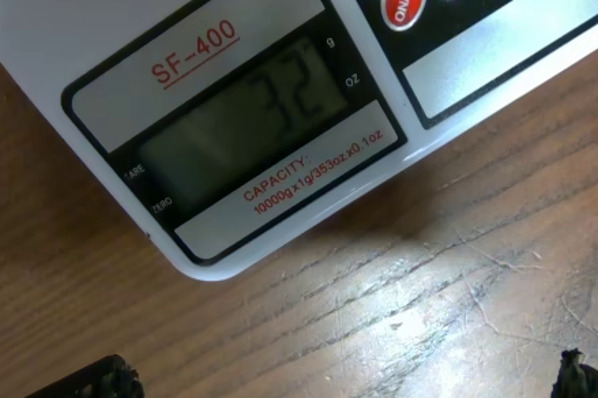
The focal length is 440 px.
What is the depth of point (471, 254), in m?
0.147
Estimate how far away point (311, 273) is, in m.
0.144
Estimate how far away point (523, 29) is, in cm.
11.4
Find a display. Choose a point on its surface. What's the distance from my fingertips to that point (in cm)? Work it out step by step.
Where the fingertips would meet: at (345, 388), depth ≈ 9.5 cm
Display: at (248, 124), depth ≈ 11.3 cm
Forward = object depth − fingertip depth = 11.3 − 9.5 = 1.8 cm
Right of the fingertips ≈ -2.5 cm
Down from the fingertips ≈ -6.1 cm
Distance = √(forward² + right² + down²) = √(1.8² + (-2.5)² + (-6.1)²) = 6.8 cm
